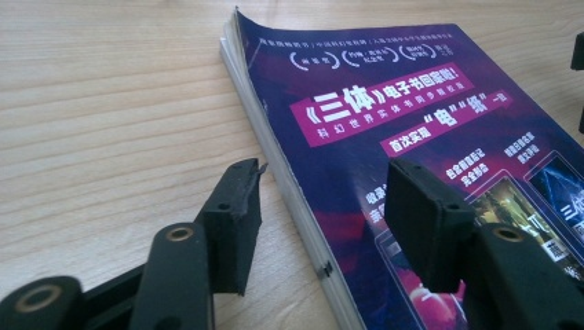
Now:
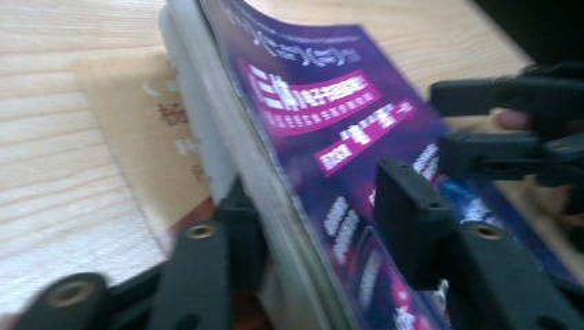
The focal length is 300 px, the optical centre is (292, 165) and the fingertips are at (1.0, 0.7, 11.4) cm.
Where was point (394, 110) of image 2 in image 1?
[488, 99]
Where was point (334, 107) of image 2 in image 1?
[420, 95]
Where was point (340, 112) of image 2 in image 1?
[428, 98]
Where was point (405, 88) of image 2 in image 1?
[501, 80]
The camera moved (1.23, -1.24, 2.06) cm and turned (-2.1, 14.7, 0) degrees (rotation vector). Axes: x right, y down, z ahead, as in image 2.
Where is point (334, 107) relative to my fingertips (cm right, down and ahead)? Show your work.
Same point in image 1: (420, 95)
Lens distortion: too large to triangulate
Depth ≈ 14.9 cm
Right of the camera = (x - centre x) · depth / focal length = (334 - 292) · 14.9 / 300 = 2.1 cm
Down from the camera = (y - centre y) · depth / focal length = (107 - 165) · 14.9 / 300 = -2.9 cm
From the fingertips = (right, down, depth) - fingertips = (2.1, -2.9, 14.9) - (1.0, 0.7, 11.4) = (1.1, -3.6, 3.5) cm
Would closing now pinch that exact spot? no
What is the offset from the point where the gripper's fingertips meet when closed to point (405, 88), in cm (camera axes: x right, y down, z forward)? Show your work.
Same point in image 1: (501, 80)
Lens distortion: small
With the camera's turn undone = (501, 80) rotated by (2.1, -14.7, 0) degrees = (404, 80)
Disparity in y = 80 - 88 = -8 px, too small to triangulate
Depth ≈ 20.5 cm
Right of the camera = (x - centre x) · depth / focal length = (405 - 292) · 20.5 / 300 = 7.7 cm
Down from the camera = (y - centre y) · depth / focal length = (88 - 165) · 20.5 / 300 = -5.3 cm
From the fingertips = (right, down, depth) - fingertips = (7.7, -5.3, 20.5) - (1.0, 0.7, 11.4) = (6.7, -6.0, 9.1) cm
Would closing now pinch that exact spot? no
